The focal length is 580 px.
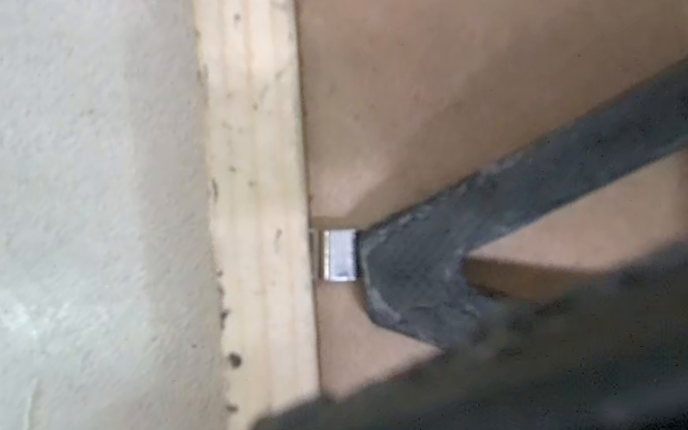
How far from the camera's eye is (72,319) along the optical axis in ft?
0.31

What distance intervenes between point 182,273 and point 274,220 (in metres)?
0.03

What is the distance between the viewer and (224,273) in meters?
0.08

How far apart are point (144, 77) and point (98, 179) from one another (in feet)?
0.06

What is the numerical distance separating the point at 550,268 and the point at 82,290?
0.262 ft

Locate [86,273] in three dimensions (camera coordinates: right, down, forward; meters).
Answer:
(-0.045, 0.009, 0.096)

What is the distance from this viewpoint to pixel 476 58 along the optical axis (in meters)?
0.10

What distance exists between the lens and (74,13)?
0.09m

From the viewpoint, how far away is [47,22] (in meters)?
0.09

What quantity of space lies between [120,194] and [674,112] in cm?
8.4

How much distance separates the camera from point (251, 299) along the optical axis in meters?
0.08

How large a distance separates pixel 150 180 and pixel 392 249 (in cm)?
4.2

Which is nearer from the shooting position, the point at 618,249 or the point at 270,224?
the point at 270,224

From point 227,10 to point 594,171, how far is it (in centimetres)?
5.5

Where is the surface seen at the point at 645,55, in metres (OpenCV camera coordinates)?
(0.049, -0.024, 0.102)

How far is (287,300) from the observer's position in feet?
0.27

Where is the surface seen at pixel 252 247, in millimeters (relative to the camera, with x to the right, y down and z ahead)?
(-13, 4, 81)

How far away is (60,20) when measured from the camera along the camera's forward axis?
0.305 ft

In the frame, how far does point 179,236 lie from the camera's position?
98 mm
